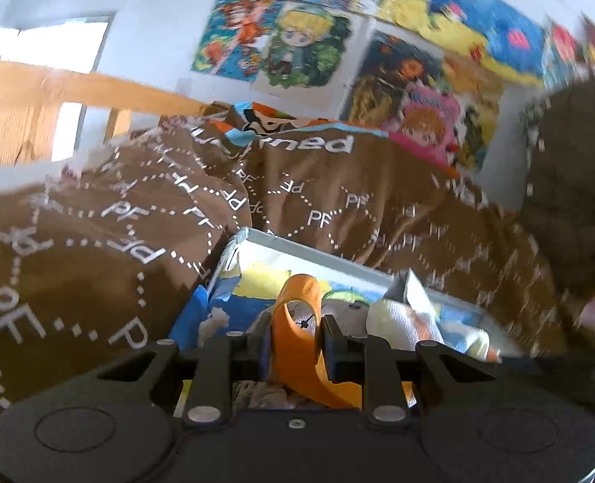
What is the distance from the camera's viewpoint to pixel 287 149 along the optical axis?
56.7 cm

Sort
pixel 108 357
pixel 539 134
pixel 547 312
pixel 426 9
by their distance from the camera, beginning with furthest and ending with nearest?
pixel 426 9
pixel 539 134
pixel 547 312
pixel 108 357

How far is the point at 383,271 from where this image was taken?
0.412 meters

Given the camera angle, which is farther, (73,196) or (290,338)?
(73,196)

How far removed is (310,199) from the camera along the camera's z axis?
45.1 cm

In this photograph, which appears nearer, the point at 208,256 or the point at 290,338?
the point at 290,338

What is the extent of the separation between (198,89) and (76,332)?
107.3 cm

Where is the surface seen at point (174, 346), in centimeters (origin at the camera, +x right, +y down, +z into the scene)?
(-4.0, 3.4, 9.3)

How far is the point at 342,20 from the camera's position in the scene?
87.1 centimetres

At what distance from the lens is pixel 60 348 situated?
0.099 metres

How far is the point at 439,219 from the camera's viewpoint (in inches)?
20.36

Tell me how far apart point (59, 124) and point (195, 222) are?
0.922 feet

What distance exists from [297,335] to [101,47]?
1452 mm

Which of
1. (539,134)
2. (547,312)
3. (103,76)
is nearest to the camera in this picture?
(103,76)

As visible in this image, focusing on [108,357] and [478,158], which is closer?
[108,357]

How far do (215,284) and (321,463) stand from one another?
195 mm

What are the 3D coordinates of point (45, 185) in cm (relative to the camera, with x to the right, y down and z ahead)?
(-23.6, -5.4, 22.3)

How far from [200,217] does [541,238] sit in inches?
31.23

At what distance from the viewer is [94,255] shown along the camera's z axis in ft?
0.510

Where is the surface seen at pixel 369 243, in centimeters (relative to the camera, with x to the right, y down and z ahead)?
(9.7, 0.3, 42.1)

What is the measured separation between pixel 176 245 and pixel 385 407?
201 millimetres

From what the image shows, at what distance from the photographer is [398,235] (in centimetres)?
45.9

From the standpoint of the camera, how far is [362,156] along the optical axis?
0.557m
